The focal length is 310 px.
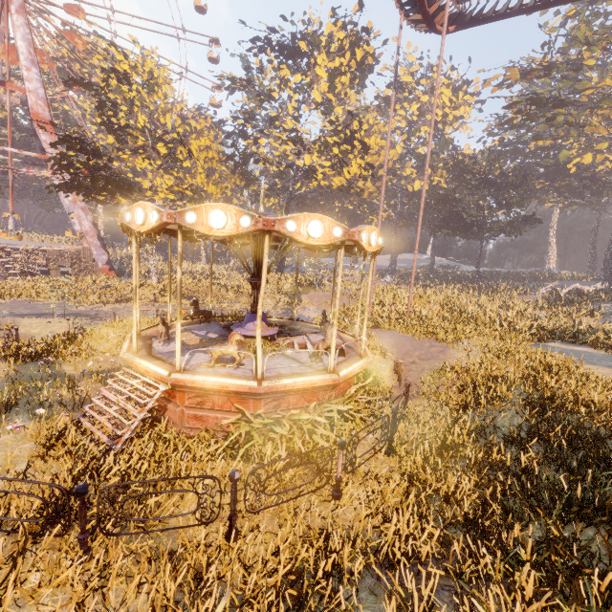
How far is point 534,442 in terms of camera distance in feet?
21.9

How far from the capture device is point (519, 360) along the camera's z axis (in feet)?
32.9

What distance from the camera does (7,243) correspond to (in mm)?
54188

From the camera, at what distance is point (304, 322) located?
1398 centimetres

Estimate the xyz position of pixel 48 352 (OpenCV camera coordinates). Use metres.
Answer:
(-9.29, 1.67, 11.03)

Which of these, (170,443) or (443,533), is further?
(170,443)

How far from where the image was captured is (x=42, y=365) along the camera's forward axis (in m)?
10.3

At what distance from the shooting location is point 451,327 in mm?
15094

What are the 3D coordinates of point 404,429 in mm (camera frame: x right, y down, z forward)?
(2555, 3228, 7977)

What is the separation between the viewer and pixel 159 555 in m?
4.55

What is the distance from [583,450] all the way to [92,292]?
28460 mm

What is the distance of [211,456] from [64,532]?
2.61 meters

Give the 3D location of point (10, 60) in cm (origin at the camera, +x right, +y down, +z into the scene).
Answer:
(-2945, -2449, 3055)

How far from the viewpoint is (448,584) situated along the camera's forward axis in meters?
4.11

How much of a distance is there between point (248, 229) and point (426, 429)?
6.43m

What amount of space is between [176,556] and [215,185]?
28.0 metres

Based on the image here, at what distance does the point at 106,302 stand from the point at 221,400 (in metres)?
22.1

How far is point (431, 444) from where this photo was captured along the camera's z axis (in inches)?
302

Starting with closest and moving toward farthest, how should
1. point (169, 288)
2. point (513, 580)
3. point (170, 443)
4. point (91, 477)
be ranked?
point (513, 580) → point (91, 477) → point (170, 443) → point (169, 288)

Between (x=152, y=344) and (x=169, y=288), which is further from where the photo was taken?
(x=169, y=288)

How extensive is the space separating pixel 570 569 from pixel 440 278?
5395 centimetres

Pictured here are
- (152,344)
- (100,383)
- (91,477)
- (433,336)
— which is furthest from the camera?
(433,336)

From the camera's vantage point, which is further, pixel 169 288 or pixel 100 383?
pixel 169 288
